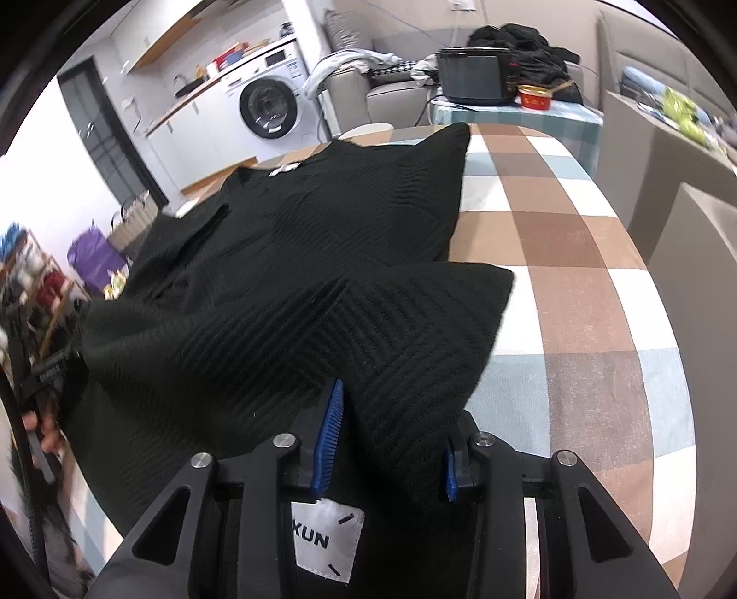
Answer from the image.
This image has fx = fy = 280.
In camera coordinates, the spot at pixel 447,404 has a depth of 9.5 centimetres.
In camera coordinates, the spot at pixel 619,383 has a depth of 11.6 centimetres.
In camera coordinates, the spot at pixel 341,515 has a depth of 11.3 centimetres.
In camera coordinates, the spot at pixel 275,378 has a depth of 13.9 centimetres.
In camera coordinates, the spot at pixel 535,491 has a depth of 6.4 centimetres.
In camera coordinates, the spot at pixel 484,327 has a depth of 10.9 centimetres.
